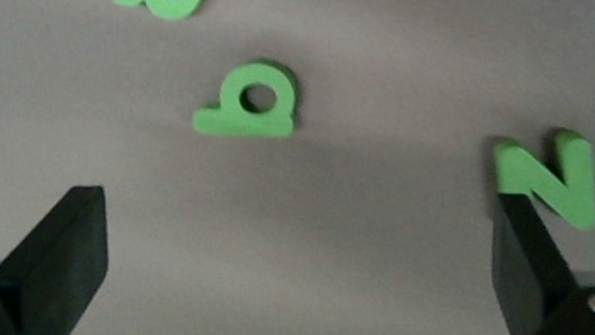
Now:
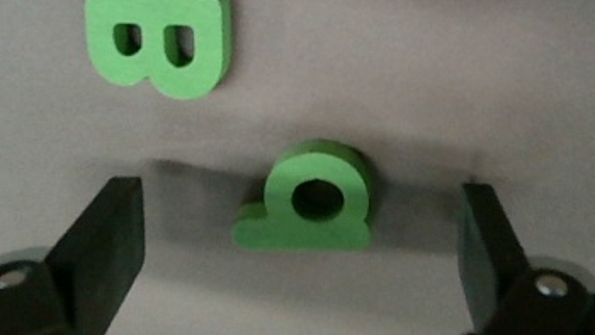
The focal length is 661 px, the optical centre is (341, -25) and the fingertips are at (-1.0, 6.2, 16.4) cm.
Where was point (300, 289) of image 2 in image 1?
[237, 166]
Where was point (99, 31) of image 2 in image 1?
out of view
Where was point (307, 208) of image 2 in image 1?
[250, 103]
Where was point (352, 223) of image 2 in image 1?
[281, 117]
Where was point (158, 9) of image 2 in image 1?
out of view
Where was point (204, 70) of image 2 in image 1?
out of view
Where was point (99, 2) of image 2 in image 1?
out of view
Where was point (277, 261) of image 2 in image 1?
[224, 142]
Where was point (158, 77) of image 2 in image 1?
[152, 1]
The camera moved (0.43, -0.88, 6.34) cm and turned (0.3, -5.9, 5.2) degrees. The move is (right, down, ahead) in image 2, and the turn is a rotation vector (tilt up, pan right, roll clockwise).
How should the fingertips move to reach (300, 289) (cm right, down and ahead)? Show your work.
Same point in image 1: (237, 166)
Lens distortion: small
Corrected for the turn = (237, 166) rotated by (-0.3, 5.9, -5.2) degrees = (323, 173)
Disparity in y = 173 − 289 = -116 px
Pixels from centre = 173 − (-25) = 198 px
Depth = (focal length × move down − pixels from centre × move ahead) ÷ disparity = (661 × (-0.88) − 198 × 6.34) ÷ (-116) = (-581.68 − 1255.32) ÷ (-116) = -1837 ÷ (-116) = 15.8 cm
Right of the camera = (x − centre x) × depth ÷ focal length = (300 − 341) × 15.8 ÷ 661 = -1.0 cm
Down from the camera = (y − centre y) × depth ÷ focal length = (289 − (-25)) × 15.8 ÷ 661 = 7.5 cm
Offset = (right, down, depth) − fingertips = (-1.0, 7.5, 15.8) − (-1.0, 6.2, 16.4) = (0.0, 1.3, -0.6) cm
Between the fingers? maybe
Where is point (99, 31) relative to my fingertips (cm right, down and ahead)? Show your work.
Same point in image 1: out of view, so can't triangulate
Estimated depth ≈ 14.7 cm
Right of the camera = (x − centre x) × depth ÷ focal length = (99 − 341) × 14.7 ÷ 661 = -5.4 cm
Down from the camera = (y − centre y) × depth ÷ focal length = (31 − (-25)) × 14.7 ÷ 661 = 1.2 cm
Offset = (right, down, depth) − fingertips = (-5.4, 1.2, 14.7) − (-1.0, 6.2, 16.4) = (-4.4, -5.0, -1.7) cm
Between the fingers? no
